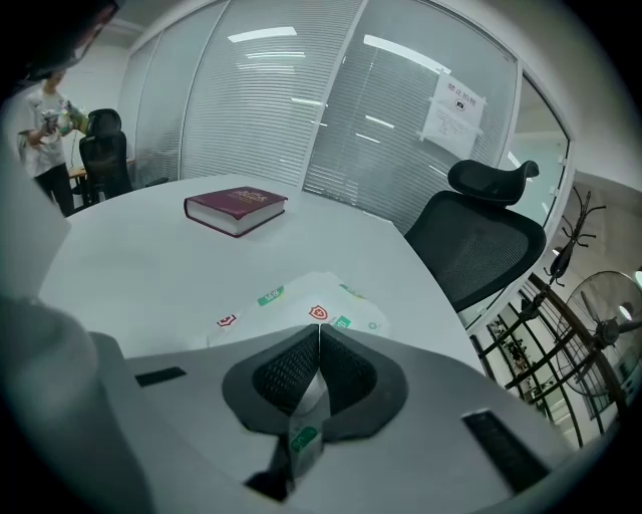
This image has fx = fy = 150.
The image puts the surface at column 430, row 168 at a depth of 0.645 m.
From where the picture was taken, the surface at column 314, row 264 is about 0.263 m away.
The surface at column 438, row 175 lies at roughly 0.651 m from the camera.
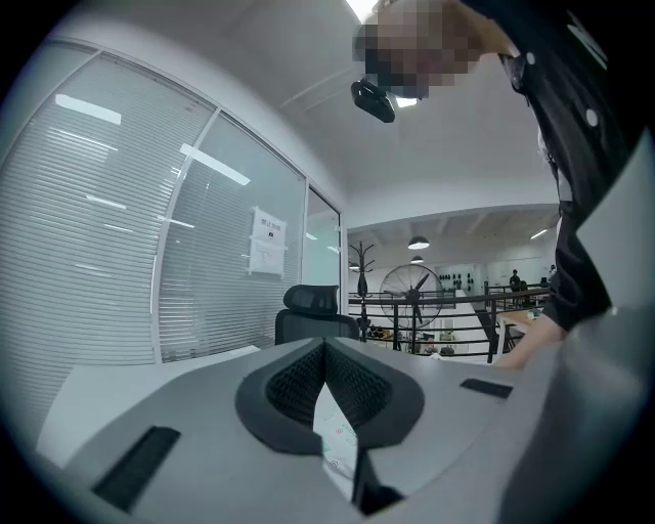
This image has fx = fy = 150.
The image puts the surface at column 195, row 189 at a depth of 0.671 m.
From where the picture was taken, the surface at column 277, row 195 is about 1.224 m away.
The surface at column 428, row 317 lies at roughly 1.516 m from the camera.
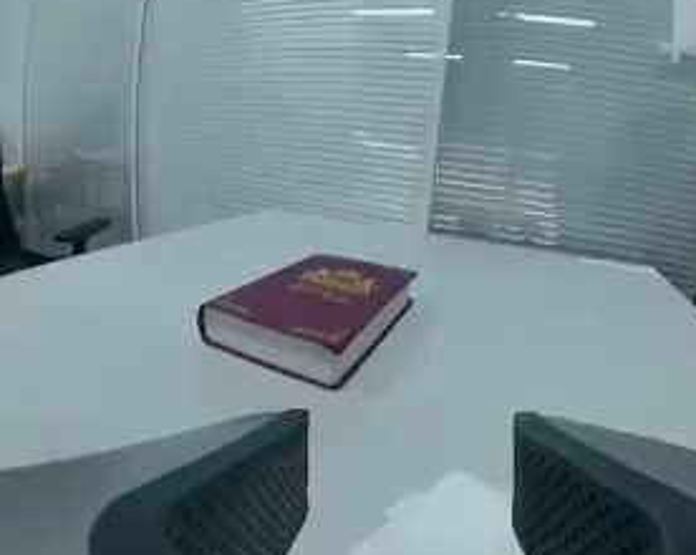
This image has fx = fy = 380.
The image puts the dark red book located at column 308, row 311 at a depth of 0.369 m.
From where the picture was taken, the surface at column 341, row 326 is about 0.343 m away.
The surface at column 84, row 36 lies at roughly 1.300 m from the camera.
